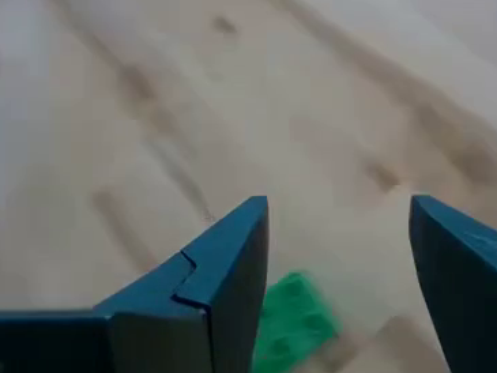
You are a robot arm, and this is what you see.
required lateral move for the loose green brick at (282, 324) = left
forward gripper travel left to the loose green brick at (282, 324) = 5 cm
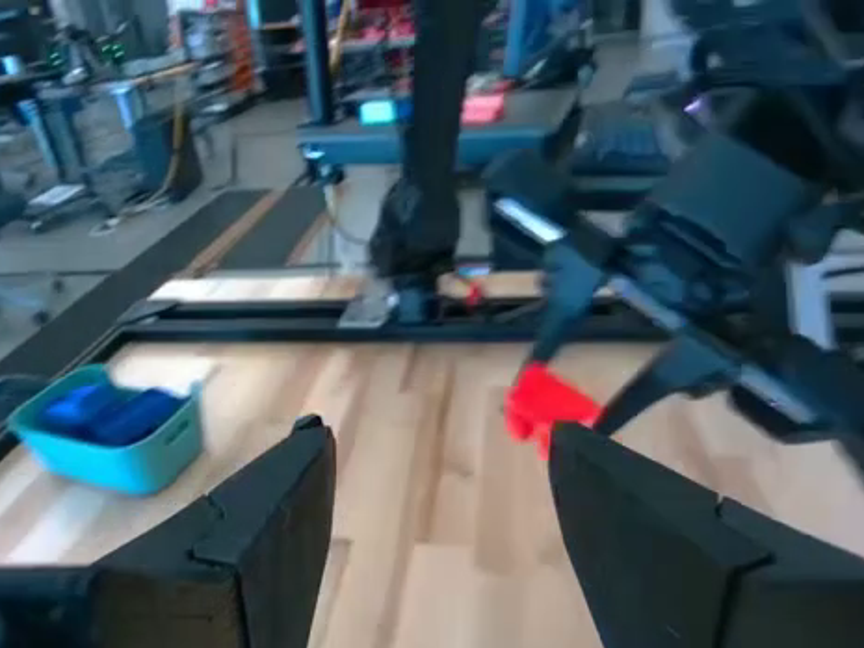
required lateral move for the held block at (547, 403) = right
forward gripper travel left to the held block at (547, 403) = 14 cm
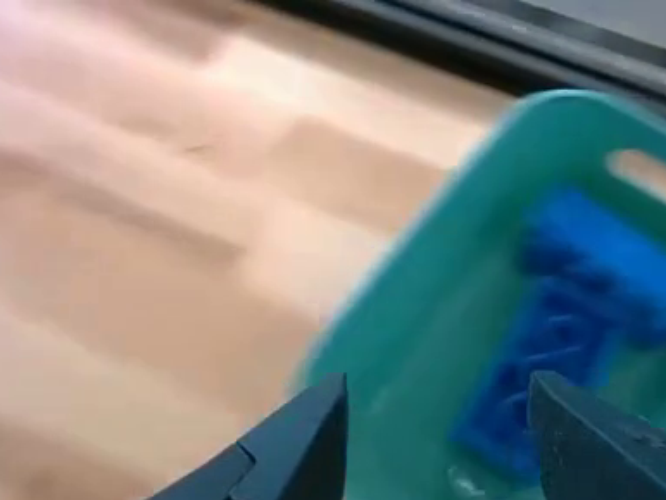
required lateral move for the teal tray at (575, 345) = right
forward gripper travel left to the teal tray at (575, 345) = 8 cm
